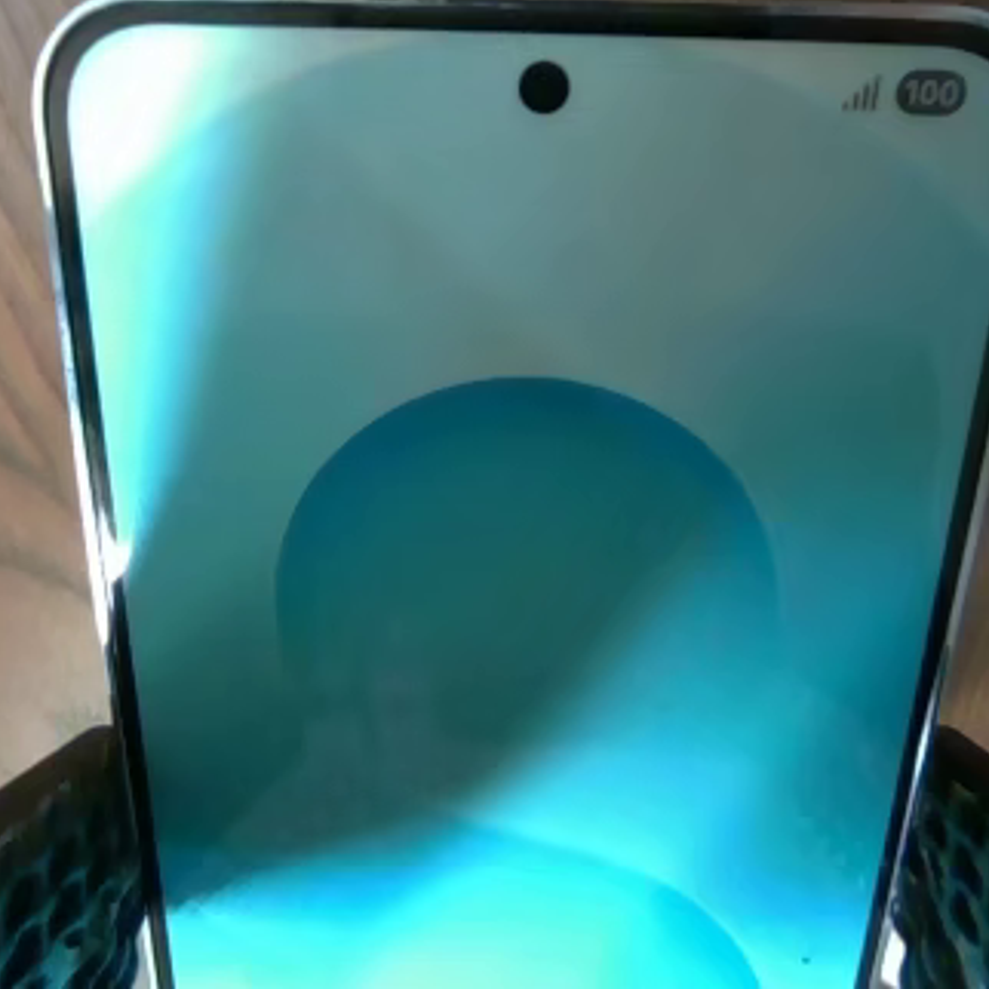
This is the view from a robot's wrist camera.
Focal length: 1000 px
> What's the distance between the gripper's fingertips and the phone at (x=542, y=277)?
Approx. 5.0 centimetres
